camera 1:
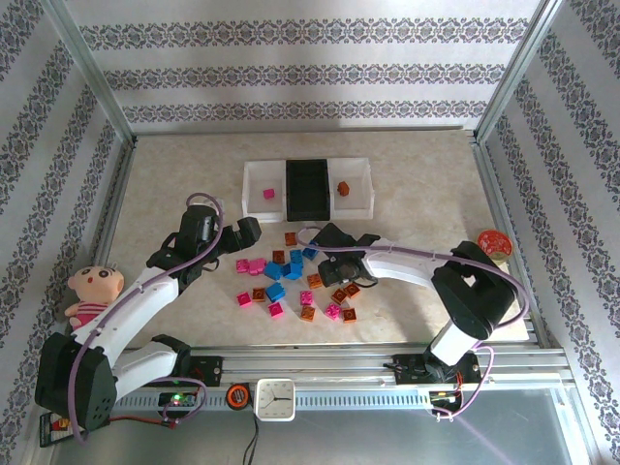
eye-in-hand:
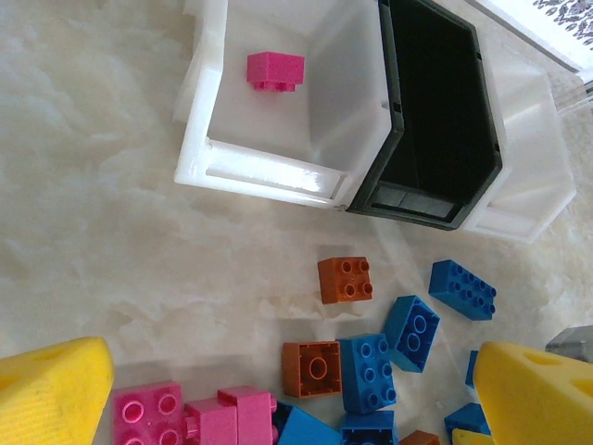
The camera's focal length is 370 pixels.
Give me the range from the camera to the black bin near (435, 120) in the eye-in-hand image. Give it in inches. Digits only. 13.4
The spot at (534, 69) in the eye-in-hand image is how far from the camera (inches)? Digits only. 14.7
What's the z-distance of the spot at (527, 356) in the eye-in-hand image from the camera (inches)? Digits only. 3.2
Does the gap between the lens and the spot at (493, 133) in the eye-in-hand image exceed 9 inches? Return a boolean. True
